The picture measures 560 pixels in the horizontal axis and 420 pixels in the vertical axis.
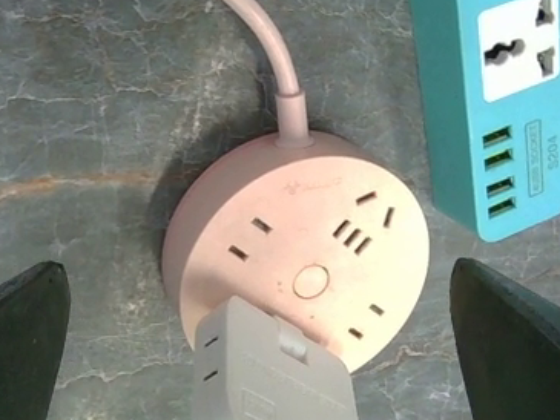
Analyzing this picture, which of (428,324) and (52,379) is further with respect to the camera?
(428,324)

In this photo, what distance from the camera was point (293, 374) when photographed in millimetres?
226

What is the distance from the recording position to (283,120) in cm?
23.5

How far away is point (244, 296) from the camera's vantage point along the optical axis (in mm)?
238

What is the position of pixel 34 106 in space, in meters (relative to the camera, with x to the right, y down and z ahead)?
(-0.080, -0.034, 0.214)

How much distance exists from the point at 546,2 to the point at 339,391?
6.17 inches

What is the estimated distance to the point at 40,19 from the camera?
8.02 inches

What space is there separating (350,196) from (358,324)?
56 mm

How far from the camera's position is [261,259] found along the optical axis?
0.235 m

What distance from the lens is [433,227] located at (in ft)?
0.972

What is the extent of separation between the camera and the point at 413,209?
0.250 m

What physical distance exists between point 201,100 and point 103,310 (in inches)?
3.52

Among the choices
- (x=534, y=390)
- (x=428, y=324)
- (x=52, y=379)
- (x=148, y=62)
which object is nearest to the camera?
(x=534, y=390)

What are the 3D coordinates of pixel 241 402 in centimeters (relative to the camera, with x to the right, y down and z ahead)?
(-1.2, 5.7, 19.9)

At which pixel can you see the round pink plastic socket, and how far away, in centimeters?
(295, 230), 23.5 centimeters

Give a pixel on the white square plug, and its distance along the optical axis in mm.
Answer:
(275, 414), 207 mm

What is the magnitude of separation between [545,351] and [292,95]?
0.470 ft

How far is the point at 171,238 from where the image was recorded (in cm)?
23.9

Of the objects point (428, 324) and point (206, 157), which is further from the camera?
point (428, 324)
